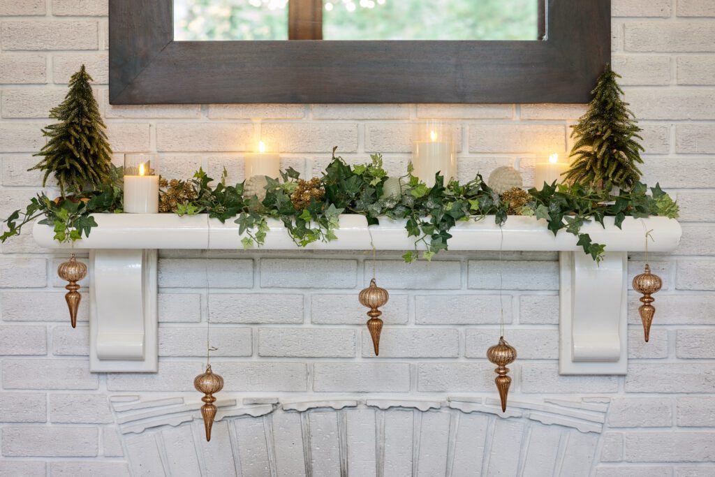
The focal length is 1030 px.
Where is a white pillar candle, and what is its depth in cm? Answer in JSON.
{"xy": [433, 158], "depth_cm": 208.3}
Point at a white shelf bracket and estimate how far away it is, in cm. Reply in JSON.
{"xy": [593, 313], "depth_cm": 215.7}
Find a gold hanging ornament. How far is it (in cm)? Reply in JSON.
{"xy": [647, 290], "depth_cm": 204.0}
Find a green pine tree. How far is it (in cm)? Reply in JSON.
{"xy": [77, 140], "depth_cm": 210.8}
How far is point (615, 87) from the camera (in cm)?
213.8
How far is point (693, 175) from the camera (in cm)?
219.6
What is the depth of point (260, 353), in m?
2.22
